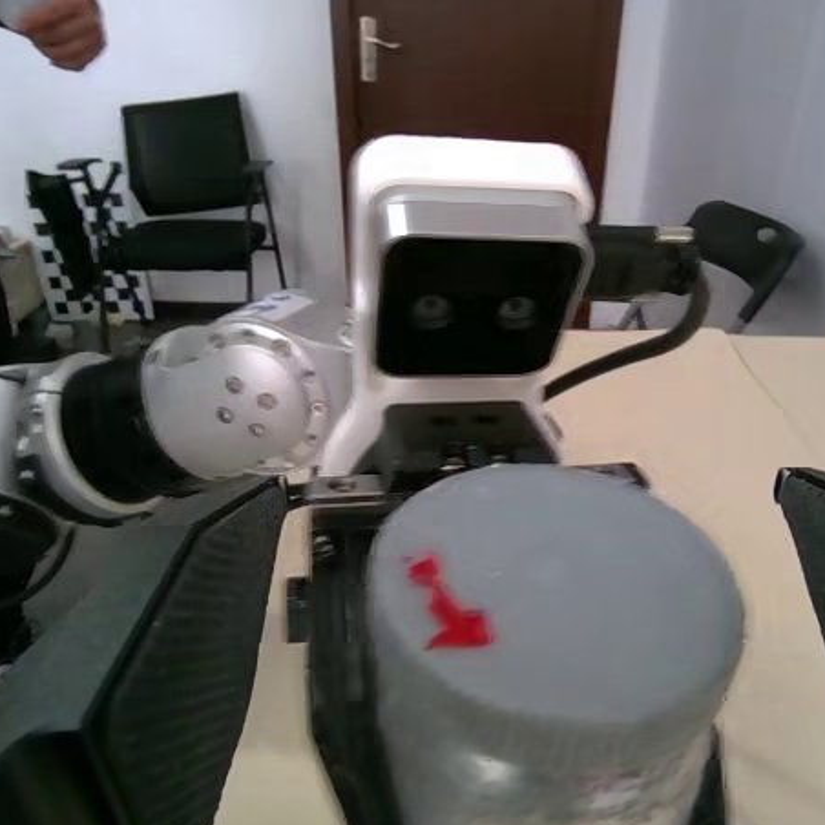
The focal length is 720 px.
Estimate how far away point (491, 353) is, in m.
0.159
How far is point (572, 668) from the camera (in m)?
0.074
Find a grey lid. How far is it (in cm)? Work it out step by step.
Position in the image: (606, 594)
Endpoints: (369, 591), (740, 639)
Span in pixels = √((740 - 369)² + (639 - 591)²) = 374 px
Actual span ≈ 4.2 cm
Distance from the camera = focal length · actual span / span in pixels = 720 · 4.2 / 374 = 8.1 cm
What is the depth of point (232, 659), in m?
0.080
